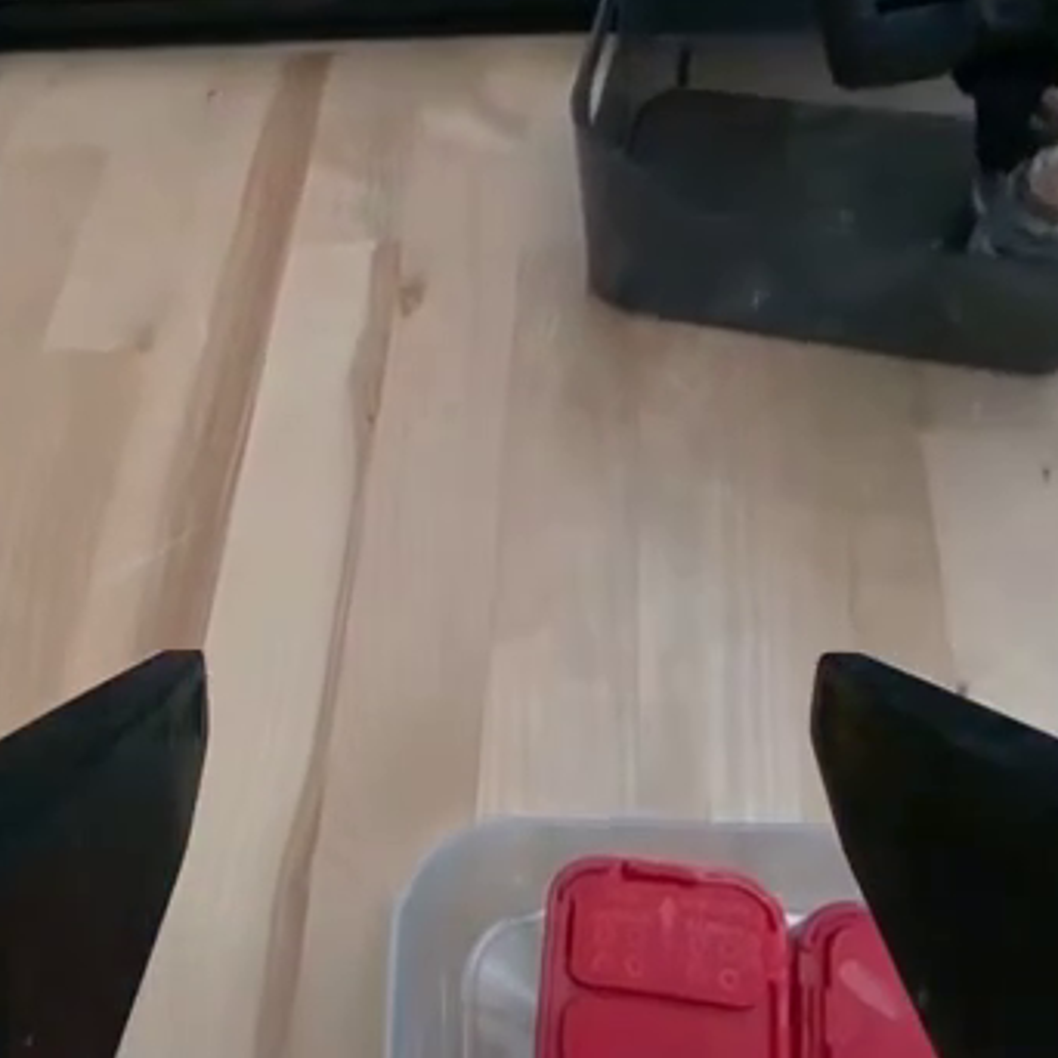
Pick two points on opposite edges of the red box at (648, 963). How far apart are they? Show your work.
Actual size ≈ 4.7 cm
Opposite edges: (546, 963), (790, 963)
Size in pixels = 790 - 546 = 244 px
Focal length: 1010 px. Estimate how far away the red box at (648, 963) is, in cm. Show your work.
Depth = focal length * actual size / size in pixels = 1010 * 4.7 / 244 = 19.5 cm
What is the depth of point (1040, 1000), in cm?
7.4
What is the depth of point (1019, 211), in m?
0.308
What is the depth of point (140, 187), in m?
0.442
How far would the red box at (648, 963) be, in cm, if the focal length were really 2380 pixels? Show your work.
Depth = focal length * actual size / size in pixels = 2380 * 4.7 / 244 = 45.8 cm
